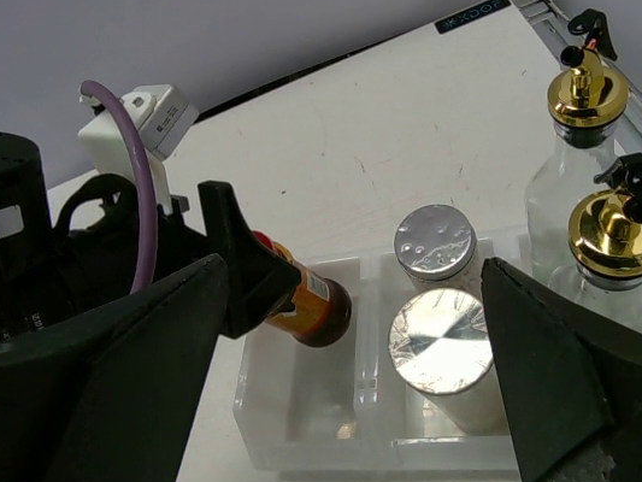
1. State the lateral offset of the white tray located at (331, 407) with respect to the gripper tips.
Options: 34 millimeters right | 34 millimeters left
34 millimeters left
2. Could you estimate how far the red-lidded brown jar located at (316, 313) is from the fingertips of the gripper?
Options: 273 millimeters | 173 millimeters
273 millimeters
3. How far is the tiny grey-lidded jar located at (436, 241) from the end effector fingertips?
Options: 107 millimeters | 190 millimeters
190 millimeters
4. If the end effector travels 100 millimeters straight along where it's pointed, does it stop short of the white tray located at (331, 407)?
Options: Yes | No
No
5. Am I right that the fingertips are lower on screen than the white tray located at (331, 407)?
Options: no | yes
no
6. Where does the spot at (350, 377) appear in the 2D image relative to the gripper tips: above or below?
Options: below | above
below
